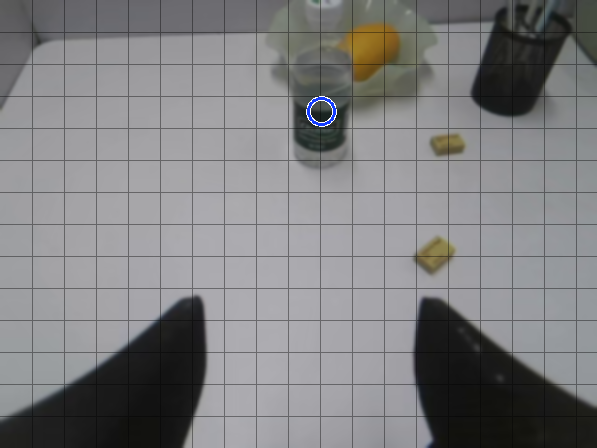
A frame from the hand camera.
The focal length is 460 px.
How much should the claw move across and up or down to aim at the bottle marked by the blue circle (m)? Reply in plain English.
To line the gripper up with the bottle marked by the blue circle, it should move 0.015m right and 0.007m up.
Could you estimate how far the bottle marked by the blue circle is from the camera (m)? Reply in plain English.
The picture puts the bottle marked by the blue circle at a depth of 0.430m.
